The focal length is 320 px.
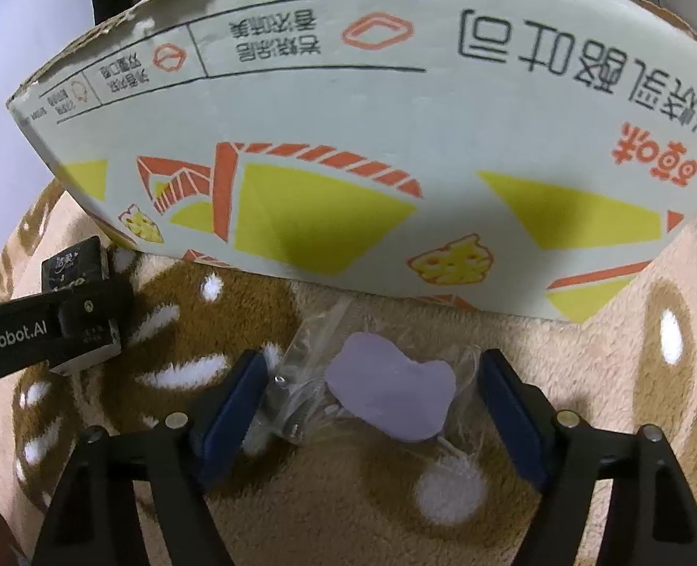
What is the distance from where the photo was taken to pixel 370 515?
0.081 metres

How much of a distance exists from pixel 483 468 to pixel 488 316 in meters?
0.050

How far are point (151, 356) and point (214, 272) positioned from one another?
0.144ft

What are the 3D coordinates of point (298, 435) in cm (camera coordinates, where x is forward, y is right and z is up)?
(9.5, -1.7, -4.9)

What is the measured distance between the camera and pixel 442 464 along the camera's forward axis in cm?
8.4

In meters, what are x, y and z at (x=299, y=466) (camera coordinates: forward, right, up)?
(0.090, -0.016, -0.058)

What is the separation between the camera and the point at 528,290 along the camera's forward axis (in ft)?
0.251

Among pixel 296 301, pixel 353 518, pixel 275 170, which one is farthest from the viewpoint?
pixel 296 301

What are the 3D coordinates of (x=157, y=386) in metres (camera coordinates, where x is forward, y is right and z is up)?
(0.107, -0.075, -0.041)

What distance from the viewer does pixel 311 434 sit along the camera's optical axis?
0.309 ft

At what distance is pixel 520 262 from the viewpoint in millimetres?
66

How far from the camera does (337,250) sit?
0.267 ft

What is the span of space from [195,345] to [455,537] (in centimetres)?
11.1

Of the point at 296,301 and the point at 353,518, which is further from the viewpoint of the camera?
the point at 296,301

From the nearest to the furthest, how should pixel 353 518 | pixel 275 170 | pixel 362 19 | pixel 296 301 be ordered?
pixel 362 19 → pixel 275 170 → pixel 353 518 → pixel 296 301

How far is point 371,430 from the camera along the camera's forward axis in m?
0.092

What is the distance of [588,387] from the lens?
8.5 centimetres

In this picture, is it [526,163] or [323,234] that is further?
[323,234]

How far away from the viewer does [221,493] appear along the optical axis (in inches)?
3.53

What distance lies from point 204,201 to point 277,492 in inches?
3.54

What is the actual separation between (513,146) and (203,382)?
0.378ft
